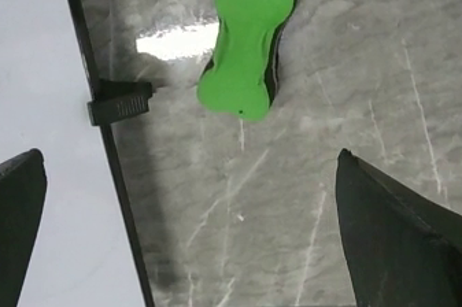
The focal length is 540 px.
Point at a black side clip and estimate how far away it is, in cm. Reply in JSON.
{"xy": [121, 100], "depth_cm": 27.5}
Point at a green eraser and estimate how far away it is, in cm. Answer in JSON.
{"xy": [255, 2], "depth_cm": 24.1}
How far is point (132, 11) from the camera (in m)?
0.280
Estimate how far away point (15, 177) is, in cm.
13.0
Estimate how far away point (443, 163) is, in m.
0.273
